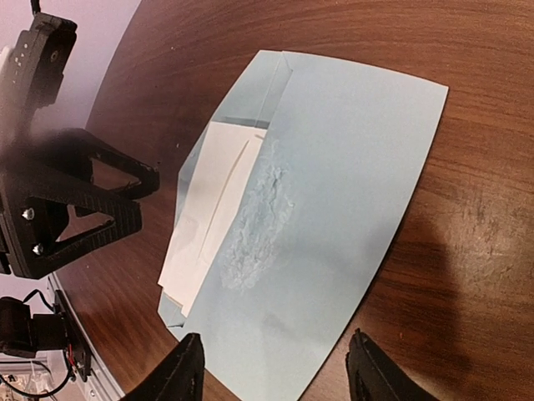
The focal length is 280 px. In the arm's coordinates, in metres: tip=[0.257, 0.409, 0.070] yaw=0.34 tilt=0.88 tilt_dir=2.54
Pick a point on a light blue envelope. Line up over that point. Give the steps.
Light blue envelope: at (351, 125)
Going straight down, the gripper lands at: (337, 324)
Gap right in the image ≈ 0.016 m
Gap up in the image ≈ 0.107 m
Image right, in the arm's axes = (cos(yaw), sin(yaw)) = (cos(0.34), sin(0.34)) = (0.943, 0.333)
Image up, in the arm's axes = (-sin(yaw), cos(yaw)) = (-0.333, 0.943)
Move = gap right · image right + gap up · image up = 0.016 · (0.943, 0.333) + 0.107 · (-0.333, 0.943) = (-0.021, 0.106) m
New position = tip + move = (0.257, 0.409) + (-0.021, 0.106) = (0.236, 0.515) m
Distance to move = √((-0.021)² + 0.106²) = 0.108 m
Lined up before moving (within 0.02 m)? 0.108 ≥ 0.02, so no
